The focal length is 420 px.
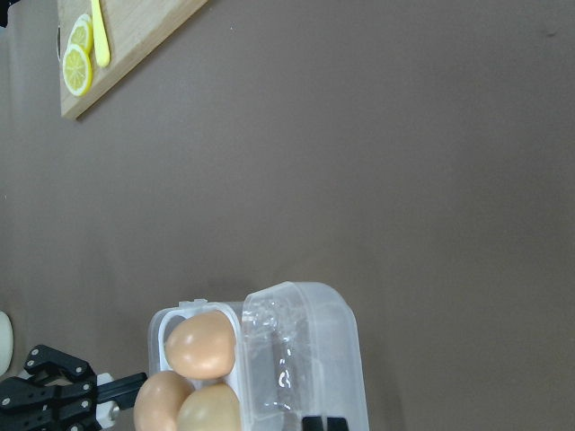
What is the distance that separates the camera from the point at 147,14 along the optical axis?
412 mm

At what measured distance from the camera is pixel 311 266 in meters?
0.280

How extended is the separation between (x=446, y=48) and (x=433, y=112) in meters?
0.036

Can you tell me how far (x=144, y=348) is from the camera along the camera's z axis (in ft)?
1.318

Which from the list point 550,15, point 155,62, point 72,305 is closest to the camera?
point 550,15

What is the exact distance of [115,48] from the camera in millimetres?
450

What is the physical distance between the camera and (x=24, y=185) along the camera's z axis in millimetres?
655

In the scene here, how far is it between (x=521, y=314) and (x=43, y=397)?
1.078ft

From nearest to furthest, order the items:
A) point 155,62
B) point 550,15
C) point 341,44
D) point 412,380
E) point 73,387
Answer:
point 550,15, point 412,380, point 341,44, point 73,387, point 155,62

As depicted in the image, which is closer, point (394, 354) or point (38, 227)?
point (394, 354)

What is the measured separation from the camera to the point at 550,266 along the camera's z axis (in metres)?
0.192

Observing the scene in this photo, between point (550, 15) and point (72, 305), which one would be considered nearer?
point (550, 15)

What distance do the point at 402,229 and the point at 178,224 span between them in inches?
8.60

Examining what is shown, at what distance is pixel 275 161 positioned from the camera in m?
0.308

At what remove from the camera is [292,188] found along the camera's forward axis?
0.296 meters

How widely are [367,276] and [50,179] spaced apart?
0.516 meters

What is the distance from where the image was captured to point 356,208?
0.261 meters

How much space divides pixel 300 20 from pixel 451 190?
6.70 inches

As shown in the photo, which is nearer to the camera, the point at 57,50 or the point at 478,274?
the point at 478,274

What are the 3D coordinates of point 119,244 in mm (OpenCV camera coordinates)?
(-183, 33, 449)

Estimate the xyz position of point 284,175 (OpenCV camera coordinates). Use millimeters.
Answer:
(-3, -28, 302)

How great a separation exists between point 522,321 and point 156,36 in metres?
0.396

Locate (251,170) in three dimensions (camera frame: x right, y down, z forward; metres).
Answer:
(-0.029, -0.034, 0.324)
